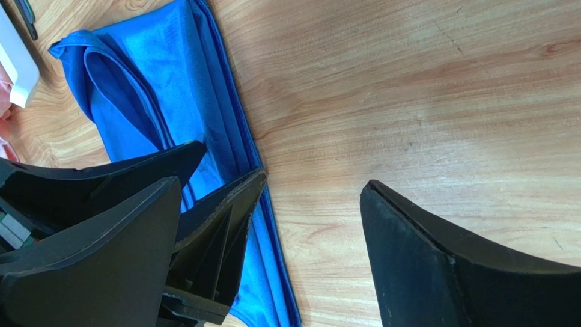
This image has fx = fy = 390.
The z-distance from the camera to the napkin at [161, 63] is 24 cm.
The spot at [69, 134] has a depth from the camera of 39 cm.
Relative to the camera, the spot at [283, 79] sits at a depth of 20 cm.
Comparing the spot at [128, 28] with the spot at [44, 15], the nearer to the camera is the spot at [128, 28].
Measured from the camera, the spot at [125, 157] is 31 cm away.
